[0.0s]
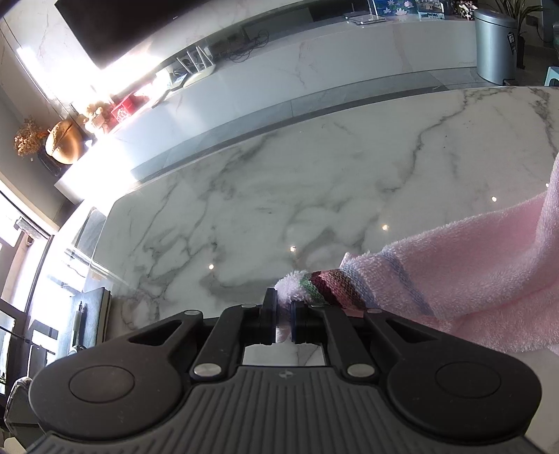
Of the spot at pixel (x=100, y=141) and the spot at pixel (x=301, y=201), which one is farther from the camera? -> the spot at pixel (x=100, y=141)
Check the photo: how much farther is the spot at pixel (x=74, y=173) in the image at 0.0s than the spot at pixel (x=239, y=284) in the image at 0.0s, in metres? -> 1.203 metres
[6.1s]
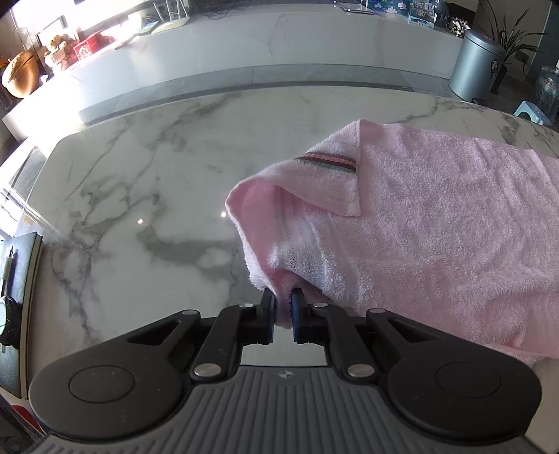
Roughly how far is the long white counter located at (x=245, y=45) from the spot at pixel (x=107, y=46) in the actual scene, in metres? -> 0.832 metres
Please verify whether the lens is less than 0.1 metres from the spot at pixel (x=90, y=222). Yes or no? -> no
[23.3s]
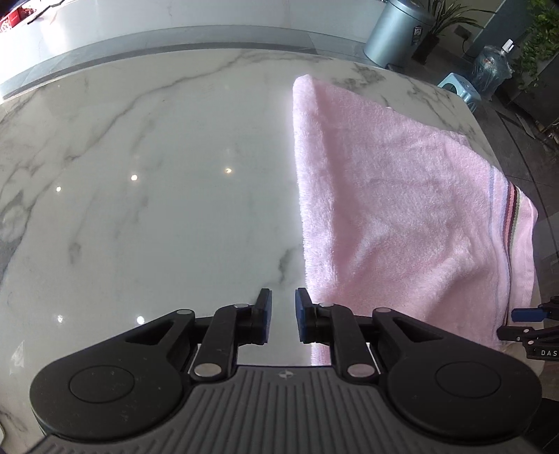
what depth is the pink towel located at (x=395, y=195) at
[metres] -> 0.233 metres
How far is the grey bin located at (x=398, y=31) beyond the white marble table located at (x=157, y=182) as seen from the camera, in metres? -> 0.623 metres
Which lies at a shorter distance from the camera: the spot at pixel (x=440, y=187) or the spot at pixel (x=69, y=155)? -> the spot at pixel (x=69, y=155)
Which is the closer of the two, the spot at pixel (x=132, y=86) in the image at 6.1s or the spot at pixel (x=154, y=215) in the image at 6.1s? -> the spot at pixel (x=154, y=215) in the image at 6.1s
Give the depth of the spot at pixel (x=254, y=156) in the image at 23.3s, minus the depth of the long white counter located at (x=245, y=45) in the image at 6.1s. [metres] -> -0.756 metres
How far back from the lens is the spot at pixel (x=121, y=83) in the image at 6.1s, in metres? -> 1.032 metres
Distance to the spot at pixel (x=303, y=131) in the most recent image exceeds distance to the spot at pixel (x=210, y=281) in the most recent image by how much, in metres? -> 0.049 metres
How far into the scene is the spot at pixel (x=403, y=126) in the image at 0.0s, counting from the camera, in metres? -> 0.282 metres
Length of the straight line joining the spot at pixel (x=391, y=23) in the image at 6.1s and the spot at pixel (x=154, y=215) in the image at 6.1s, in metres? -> 1.319 metres
